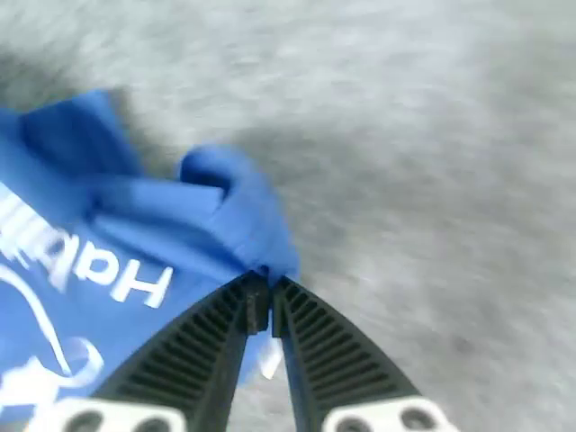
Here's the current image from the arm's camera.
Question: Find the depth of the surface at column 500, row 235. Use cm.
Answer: 21.7 centimetres

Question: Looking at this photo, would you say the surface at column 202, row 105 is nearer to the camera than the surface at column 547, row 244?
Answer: yep

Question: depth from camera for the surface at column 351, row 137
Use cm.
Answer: 19.9 centimetres

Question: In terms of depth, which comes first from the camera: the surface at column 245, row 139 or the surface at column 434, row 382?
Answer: the surface at column 245, row 139

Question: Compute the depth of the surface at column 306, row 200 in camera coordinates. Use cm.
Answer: 20.5 centimetres

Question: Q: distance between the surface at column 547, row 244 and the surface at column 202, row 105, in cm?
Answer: 19.4 centimetres

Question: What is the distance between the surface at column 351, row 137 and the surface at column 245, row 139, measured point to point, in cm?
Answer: 5.2 centimetres

